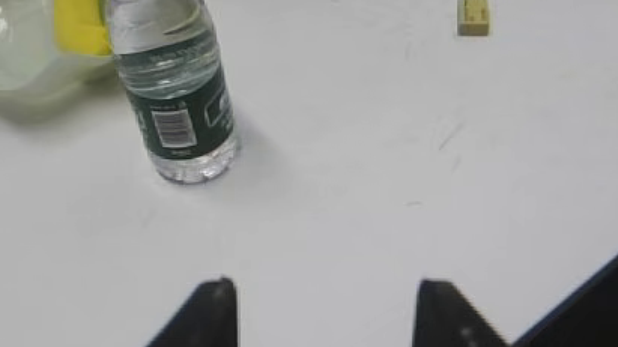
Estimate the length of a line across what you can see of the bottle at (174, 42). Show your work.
Physical span ≈ 5.4 cm
Edges: (115, 55), (213, 34)
Span in the image = sqrt((213 - 115)^2 + (55 - 34)^2) = 100 px
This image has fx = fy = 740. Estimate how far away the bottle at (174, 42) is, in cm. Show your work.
Depth = focal length * physical span / span in the image = 740 * 5.4 / 100 = 40.0 cm
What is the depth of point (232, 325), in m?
0.109
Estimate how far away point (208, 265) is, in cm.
42.5
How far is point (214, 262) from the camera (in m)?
0.425
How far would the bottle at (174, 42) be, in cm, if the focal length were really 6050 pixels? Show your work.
Depth = focal length * physical span / span in the image = 6050 * 5.4 / 100 = 326.7 cm
